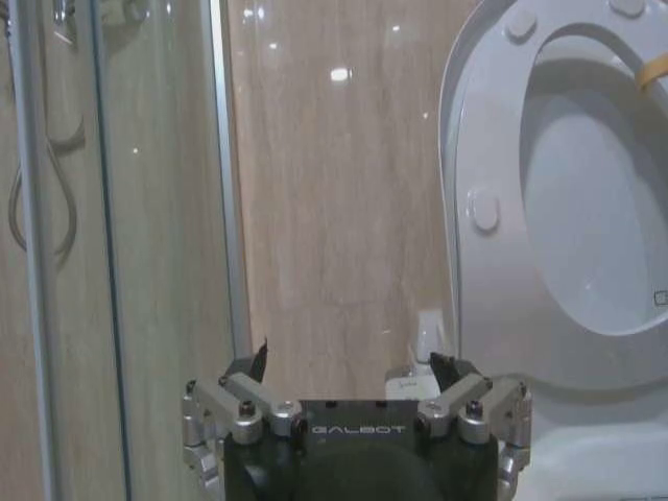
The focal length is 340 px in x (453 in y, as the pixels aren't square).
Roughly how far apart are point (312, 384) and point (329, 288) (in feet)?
0.511

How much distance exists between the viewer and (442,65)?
2.422 feet

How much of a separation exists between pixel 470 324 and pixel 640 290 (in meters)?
0.261

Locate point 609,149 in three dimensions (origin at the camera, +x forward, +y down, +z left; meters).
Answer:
(0.485, -0.116, -0.396)

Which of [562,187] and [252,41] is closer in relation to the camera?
[562,187]

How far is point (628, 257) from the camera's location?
0.460 metres

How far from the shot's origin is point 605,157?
19.06 inches

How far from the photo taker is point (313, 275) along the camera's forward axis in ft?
2.387

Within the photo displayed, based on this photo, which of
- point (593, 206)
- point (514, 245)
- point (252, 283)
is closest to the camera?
point (514, 245)

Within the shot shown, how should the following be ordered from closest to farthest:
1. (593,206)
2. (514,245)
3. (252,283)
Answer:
1. (514,245)
2. (593,206)
3. (252,283)

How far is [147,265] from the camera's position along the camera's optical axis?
0.754 m

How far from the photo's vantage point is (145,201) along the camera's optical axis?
78.4 cm

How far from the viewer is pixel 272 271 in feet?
2.409

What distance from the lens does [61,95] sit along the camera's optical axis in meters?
0.836

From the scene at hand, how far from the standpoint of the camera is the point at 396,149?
733mm

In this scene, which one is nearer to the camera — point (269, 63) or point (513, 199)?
point (513, 199)

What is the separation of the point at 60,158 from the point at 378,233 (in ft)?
2.633

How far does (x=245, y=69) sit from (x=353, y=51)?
0.246m

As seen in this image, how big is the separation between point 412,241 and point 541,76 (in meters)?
0.317

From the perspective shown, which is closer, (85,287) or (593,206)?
(593,206)

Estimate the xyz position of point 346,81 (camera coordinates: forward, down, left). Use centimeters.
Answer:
(75.0, -29.1, -2.0)

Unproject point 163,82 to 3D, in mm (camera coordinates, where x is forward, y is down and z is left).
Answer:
(800, -309, 414)

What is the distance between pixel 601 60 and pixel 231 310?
27.88 inches
